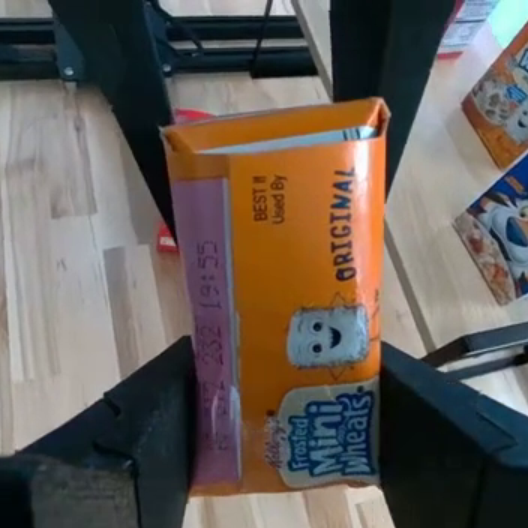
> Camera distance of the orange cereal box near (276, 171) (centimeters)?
7.7 cm
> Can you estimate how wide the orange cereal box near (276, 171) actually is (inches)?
1.3 in
